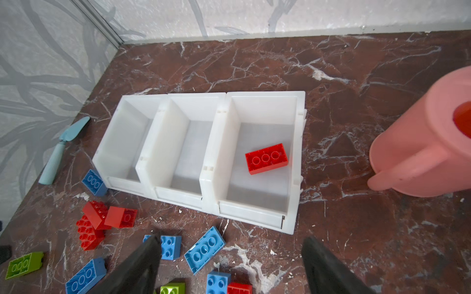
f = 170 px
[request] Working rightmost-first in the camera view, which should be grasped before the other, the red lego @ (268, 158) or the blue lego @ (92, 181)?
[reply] the red lego
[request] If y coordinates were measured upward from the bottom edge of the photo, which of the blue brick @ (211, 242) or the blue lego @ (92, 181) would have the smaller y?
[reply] the blue brick
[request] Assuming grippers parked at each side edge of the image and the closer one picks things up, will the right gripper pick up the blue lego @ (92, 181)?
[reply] no
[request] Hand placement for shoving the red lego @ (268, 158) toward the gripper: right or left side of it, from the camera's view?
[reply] right
